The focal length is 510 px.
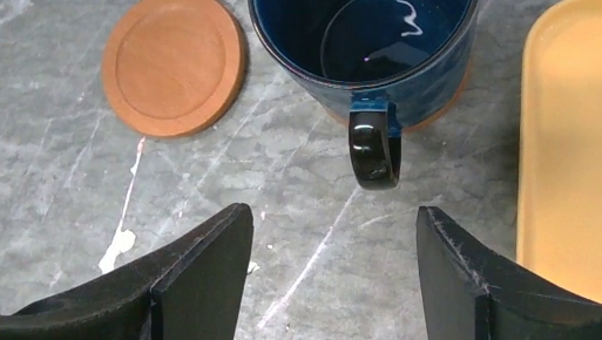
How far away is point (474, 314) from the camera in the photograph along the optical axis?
0.073 meters

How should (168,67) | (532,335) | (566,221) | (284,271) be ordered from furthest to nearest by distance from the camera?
(168,67)
(284,271)
(566,221)
(532,335)

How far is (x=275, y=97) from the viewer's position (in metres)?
0.292

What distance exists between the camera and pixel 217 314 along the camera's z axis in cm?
11.9

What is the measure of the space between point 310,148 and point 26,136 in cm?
18.4

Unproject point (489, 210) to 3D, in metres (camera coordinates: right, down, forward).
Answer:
(0.097, 0.021, 0.253)

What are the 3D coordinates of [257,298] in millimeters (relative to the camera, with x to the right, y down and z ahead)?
(-23, 69, 282)

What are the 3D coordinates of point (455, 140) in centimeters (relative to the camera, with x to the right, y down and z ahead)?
(8.2, -1.6, 26.2)

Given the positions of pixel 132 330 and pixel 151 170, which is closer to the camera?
pixel 132 330

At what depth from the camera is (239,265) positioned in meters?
0.144

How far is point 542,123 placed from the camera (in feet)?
0.812

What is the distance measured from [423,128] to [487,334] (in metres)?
0.208

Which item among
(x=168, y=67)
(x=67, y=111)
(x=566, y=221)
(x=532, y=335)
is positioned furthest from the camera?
(x=67, y=111)

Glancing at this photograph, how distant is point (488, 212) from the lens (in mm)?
253

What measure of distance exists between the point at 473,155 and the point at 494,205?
0.028 metres

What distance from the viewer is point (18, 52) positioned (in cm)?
34.4

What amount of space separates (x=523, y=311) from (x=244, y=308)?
231mm

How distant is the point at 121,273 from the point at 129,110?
225 mm

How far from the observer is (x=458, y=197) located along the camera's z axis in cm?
25.8

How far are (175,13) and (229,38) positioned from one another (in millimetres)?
40

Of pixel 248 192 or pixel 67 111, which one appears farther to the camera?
pixel 67 111

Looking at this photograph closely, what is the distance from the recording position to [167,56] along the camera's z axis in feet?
1.008
